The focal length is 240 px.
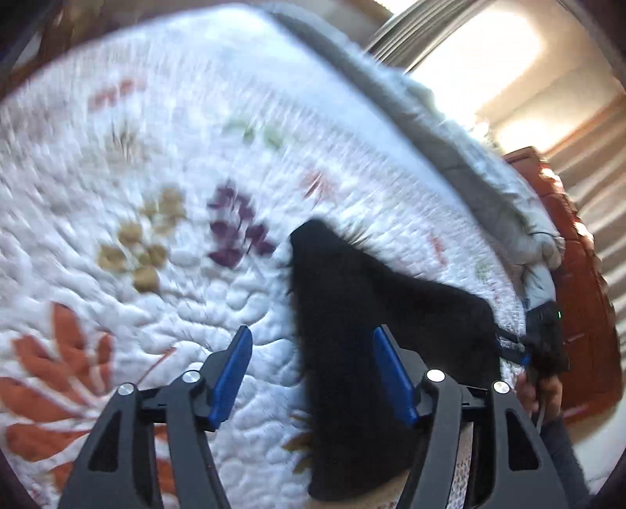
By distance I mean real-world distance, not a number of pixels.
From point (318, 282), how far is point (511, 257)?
2.944 feet

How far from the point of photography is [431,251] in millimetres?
391

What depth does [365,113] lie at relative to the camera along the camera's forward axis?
1.991 feet

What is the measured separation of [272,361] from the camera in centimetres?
16.6

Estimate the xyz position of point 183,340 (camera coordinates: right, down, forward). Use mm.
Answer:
(-85, 48, 136)

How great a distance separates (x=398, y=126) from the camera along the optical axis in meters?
0.721

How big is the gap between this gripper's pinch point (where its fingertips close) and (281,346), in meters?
0.058

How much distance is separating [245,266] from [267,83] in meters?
0.438

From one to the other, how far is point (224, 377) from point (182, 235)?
129mm

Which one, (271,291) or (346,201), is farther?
(346,201)

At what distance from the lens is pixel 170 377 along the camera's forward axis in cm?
12.0

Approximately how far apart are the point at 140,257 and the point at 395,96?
36.51 inches

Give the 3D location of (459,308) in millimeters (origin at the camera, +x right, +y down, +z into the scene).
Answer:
(178, 51, 252)

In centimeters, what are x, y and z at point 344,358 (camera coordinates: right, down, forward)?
(2.4, 7.0, 17.3)

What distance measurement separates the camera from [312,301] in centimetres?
19.5

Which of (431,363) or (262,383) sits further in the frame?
(431,363)

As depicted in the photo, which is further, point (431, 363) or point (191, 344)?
point (431, 363)

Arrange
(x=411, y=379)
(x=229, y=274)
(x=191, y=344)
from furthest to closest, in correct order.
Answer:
(x=229, y=274) → (x=191, y=344) → (x=411, y=379)

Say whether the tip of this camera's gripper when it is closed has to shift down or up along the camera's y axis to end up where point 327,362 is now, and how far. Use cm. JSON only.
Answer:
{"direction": "down", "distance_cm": 3.7}

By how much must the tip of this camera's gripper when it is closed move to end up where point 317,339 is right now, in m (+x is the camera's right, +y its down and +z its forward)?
(0.004, 0.022, 0.049)

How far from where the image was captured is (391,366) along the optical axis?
9.0 cm

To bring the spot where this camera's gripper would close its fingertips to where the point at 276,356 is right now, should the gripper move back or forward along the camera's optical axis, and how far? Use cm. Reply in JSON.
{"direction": "forward", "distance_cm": 4.0}

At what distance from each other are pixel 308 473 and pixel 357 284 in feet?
0.556

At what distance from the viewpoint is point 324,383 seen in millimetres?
163

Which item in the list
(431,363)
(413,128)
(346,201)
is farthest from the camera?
(413,128)

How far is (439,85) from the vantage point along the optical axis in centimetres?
123.5

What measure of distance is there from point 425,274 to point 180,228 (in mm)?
328
